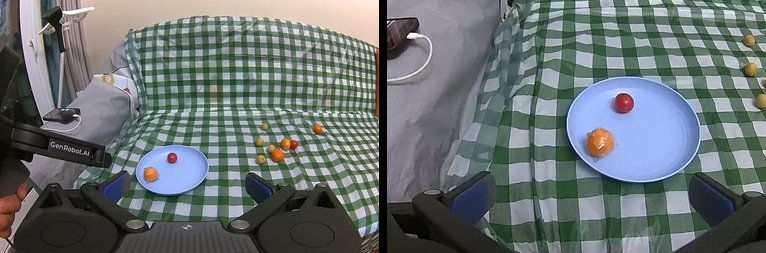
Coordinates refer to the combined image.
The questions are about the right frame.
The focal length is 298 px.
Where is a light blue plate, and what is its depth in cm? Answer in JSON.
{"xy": [663, 156], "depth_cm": 41.0}
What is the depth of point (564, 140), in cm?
42.8
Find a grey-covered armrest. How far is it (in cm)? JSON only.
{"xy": [405, 87], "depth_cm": 30.4}
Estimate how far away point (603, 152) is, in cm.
39.6
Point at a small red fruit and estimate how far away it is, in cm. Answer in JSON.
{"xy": [624, 102], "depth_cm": 45.6}
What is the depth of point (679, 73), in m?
0.540
